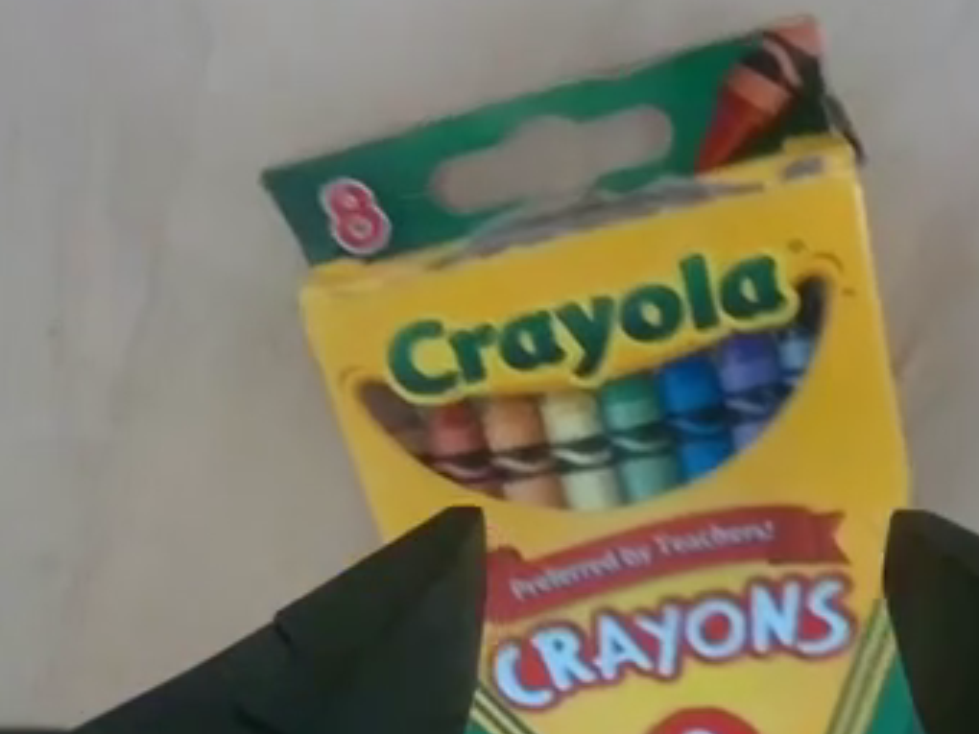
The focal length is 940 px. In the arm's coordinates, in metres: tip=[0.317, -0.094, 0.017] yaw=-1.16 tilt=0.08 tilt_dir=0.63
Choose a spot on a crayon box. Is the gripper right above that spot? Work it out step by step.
Crayon box: at (620, 464)
Where the gripper would land: (684, 547)
Gap right in the picture ≈ -0.008 m
Gap up in the picture ≈ 0.010 m
Picture right, in the arm's axes = (cos(yaw), sin(yaw)) = (cos(-1.16), sin(-1.16)) = (0.399, -0.917)
Picture up, in the arm's axes = (-sin(yaw), cos(yaw)) = (0.917, 0.399)
Move = gap right × picture right + gap up × picture up = -0.008 × (0.399, -0.917) + 0.010 × (0.917, 0.399) = (0.006, 0.011) m
Goal = tip + move = (0.317, -0.094) + (0.006, 0.011) = (0.323, -0.083) m
Distance to move = √(0.006² + 0.011²) = 0.013 m
Lined up (within 0.02 m)? 0.013 < 0.02, so yes
